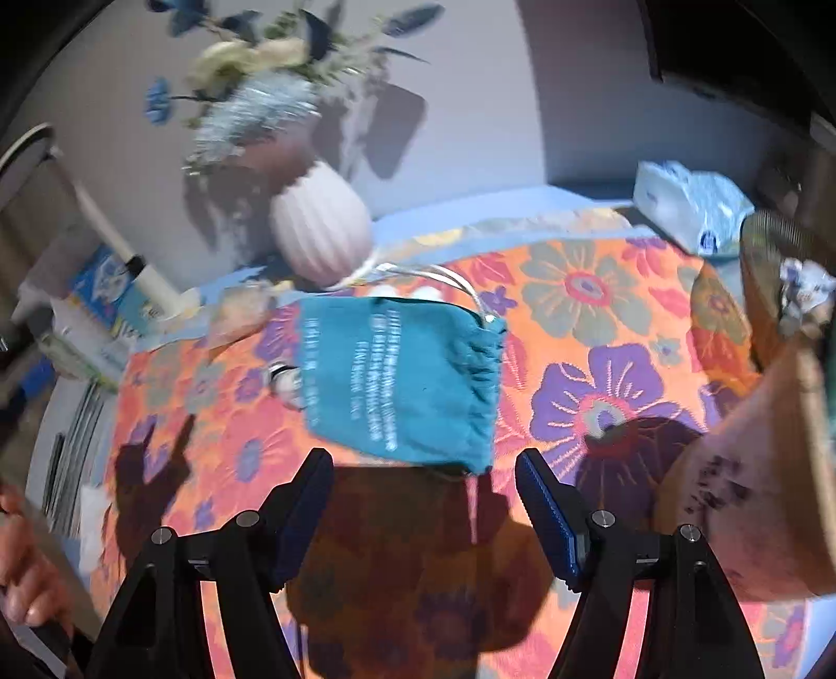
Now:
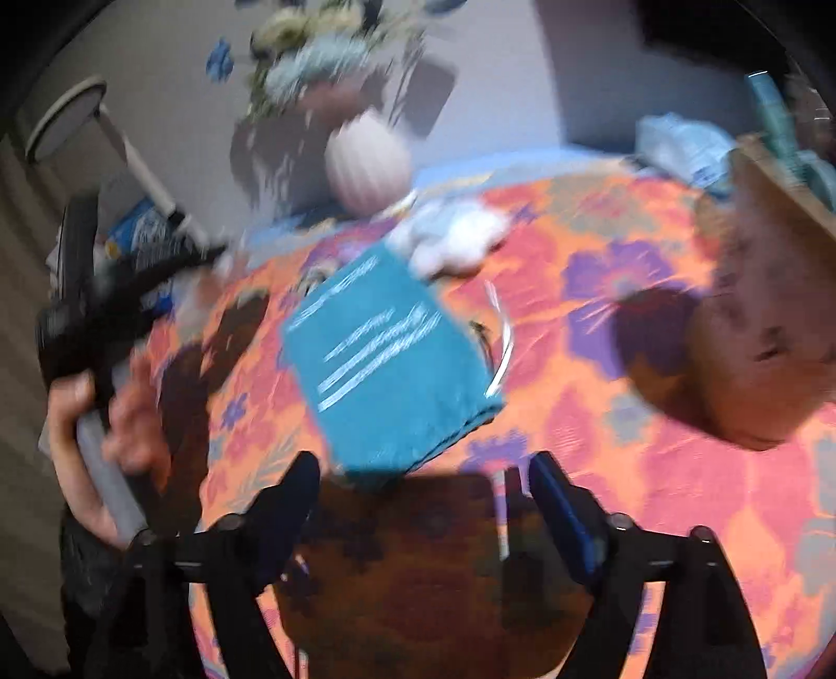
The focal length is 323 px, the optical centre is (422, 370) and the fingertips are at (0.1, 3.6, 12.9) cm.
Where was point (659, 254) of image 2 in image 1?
[647, 365]
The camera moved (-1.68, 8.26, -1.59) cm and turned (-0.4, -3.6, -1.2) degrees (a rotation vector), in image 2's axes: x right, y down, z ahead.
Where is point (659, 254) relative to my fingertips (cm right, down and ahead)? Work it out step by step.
Match in image 1: (647, 365)
Lens distortion: too large to triangulate
Estimated depth ≈ 17.7 cm
Right of the camera ≈ 17.3 cm
Down from the camera ≈ -8.4 cm
From the fingertips = (right, down, depth) - fingertips = (17.3, -8.4, 17.7) - (0.1, 3.6, 12.9) = (17.2, -12.0, 4.8) cm
Between the fingers? no
